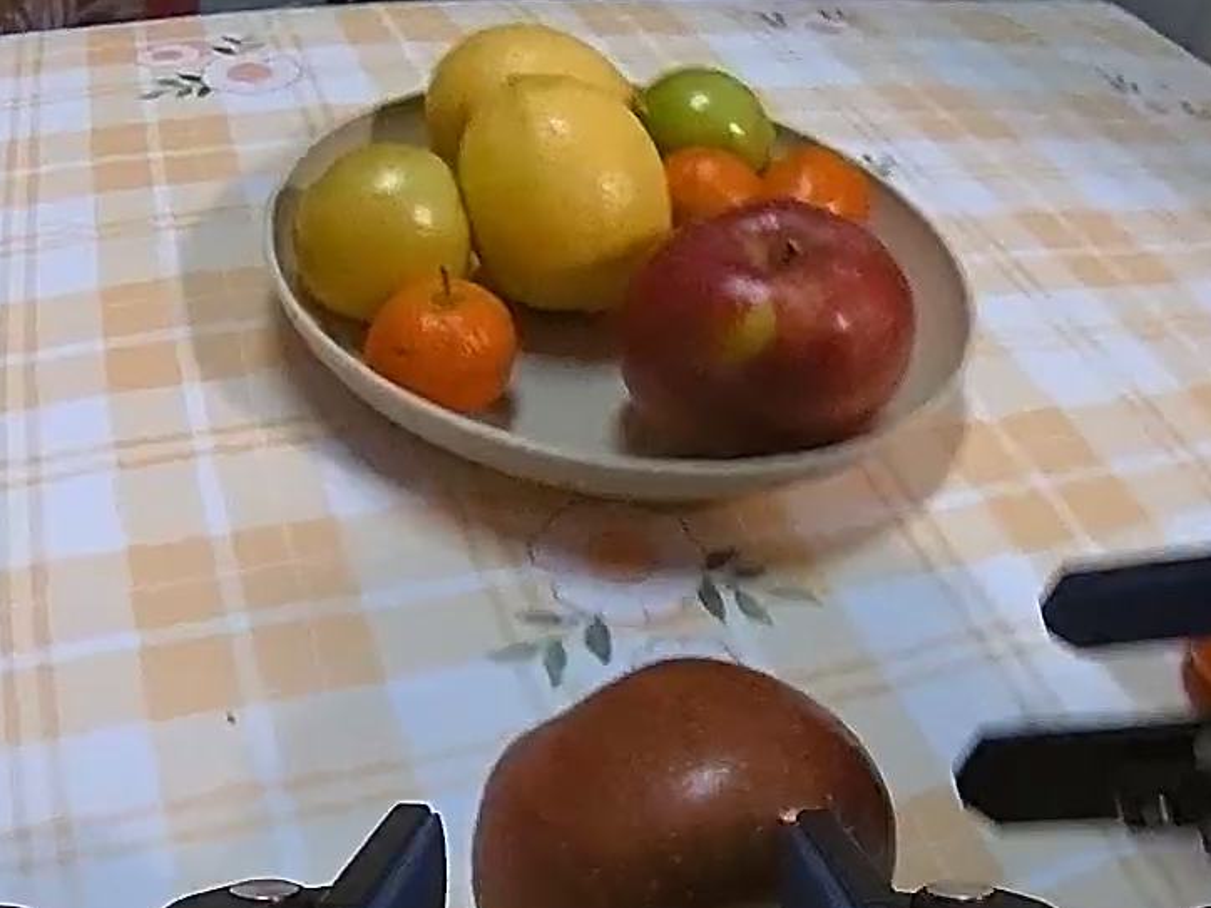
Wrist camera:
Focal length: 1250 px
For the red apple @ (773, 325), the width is 6.7 cm.
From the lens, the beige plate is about 31.4 cm away.
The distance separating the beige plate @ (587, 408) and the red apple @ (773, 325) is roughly 6.7 cm.
